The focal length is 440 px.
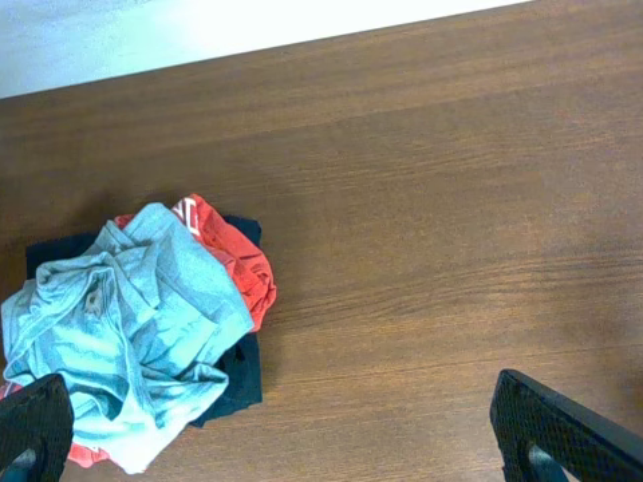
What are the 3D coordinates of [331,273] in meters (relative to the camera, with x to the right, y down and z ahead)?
(0.011, 0.040, 0.532)

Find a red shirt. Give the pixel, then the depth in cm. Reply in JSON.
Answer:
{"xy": [245, 269], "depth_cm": 47.1}

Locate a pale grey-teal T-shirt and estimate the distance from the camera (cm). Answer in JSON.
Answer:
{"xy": [117, 336], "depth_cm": 36.8}

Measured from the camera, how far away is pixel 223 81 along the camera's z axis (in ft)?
2.08

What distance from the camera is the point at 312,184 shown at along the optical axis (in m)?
0.57

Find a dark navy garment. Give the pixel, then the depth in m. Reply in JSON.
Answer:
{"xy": [241, 382], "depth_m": 0.445}

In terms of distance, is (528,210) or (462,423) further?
(528,210)

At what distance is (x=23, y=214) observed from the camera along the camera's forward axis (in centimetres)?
57.9

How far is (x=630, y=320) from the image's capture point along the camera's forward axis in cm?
50.0

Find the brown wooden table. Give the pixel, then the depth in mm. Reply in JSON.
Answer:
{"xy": [485, 189], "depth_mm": 558}

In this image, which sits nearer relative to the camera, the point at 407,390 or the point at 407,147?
the point at 407,390

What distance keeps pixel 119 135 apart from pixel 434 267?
1.557 ft

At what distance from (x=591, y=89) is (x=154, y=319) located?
2.004 feet

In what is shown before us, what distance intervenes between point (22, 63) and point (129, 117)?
17.4cm

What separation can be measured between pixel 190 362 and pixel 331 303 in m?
0.19

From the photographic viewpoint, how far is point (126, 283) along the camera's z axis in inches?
15.09

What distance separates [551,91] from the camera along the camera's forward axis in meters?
0.60

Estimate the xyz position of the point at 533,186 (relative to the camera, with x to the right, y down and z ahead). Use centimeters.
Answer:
(26.0, -6.7, 55.6)

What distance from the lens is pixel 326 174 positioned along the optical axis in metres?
0.58

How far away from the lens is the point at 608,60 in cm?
61.0

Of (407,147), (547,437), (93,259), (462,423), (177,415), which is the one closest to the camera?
(547,437)

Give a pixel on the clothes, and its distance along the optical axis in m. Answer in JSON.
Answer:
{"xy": [144, 336], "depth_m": 0.381}
